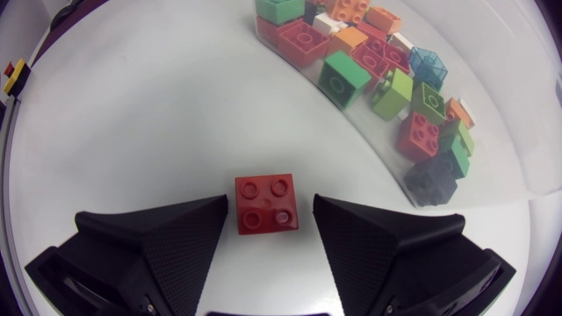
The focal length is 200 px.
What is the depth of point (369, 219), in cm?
6.0
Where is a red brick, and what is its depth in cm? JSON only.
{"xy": [266, 204], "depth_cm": 10.1}
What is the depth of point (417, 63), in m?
0.068
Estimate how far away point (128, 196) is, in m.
0.112
